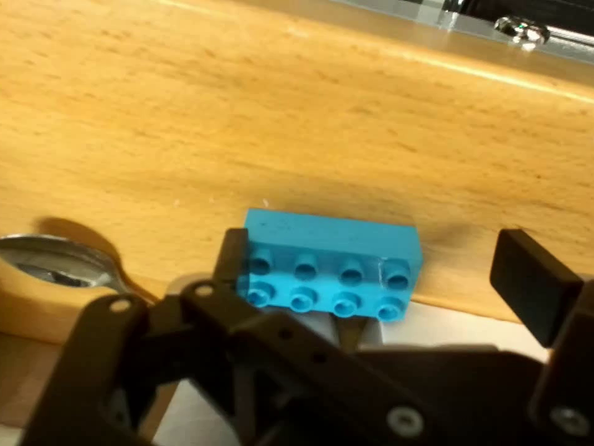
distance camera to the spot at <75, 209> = 172 millimetres
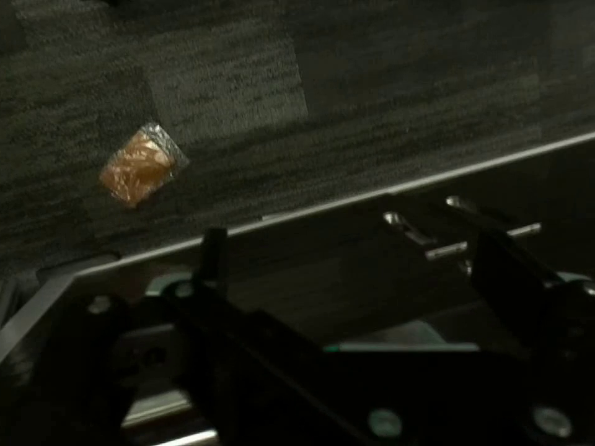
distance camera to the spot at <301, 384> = 76 millimetres
